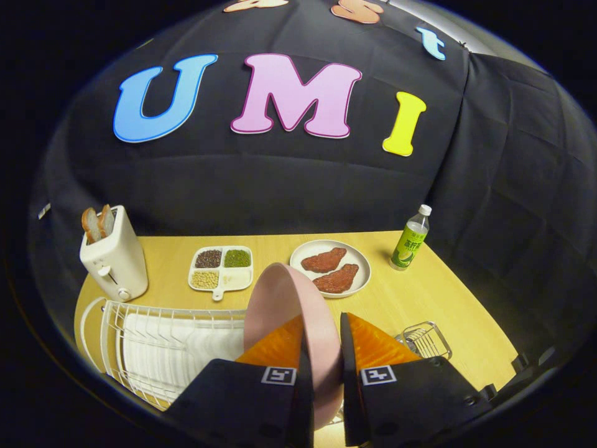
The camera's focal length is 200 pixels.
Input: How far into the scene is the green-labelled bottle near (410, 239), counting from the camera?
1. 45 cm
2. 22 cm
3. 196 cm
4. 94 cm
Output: 1.
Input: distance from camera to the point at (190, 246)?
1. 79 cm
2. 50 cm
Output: 2.
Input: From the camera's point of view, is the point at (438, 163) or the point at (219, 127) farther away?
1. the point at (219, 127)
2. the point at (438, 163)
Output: 2.
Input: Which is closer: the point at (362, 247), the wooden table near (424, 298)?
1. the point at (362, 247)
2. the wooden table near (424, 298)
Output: 2.
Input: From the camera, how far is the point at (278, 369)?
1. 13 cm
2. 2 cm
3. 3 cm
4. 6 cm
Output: 4.
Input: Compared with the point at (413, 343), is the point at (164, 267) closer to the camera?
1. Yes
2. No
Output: 2.
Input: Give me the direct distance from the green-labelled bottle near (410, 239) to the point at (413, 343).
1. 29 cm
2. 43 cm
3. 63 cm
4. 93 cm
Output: 1.
